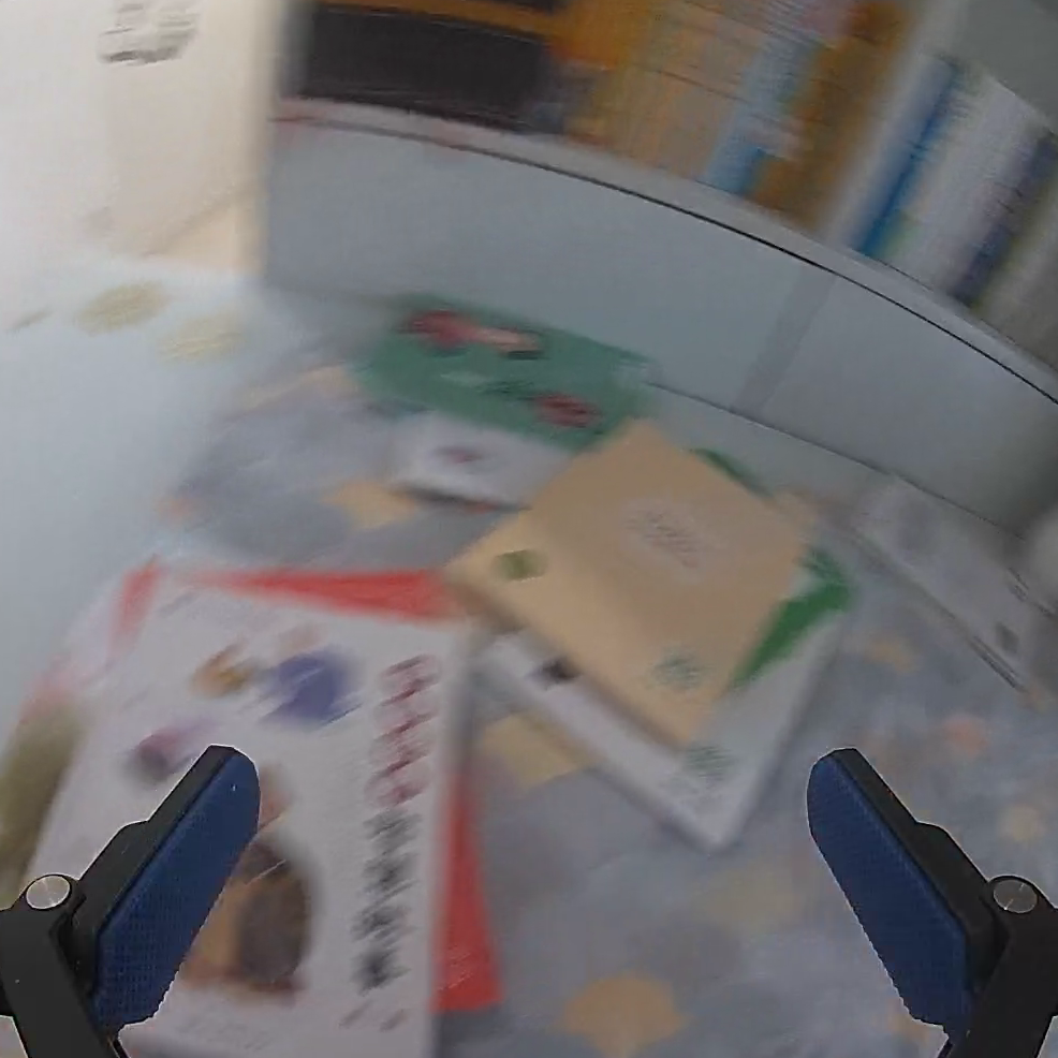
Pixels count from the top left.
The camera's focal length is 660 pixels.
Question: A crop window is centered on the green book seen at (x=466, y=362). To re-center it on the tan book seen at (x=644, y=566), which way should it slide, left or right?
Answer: right

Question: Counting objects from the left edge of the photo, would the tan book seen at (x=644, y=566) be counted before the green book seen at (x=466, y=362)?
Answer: no

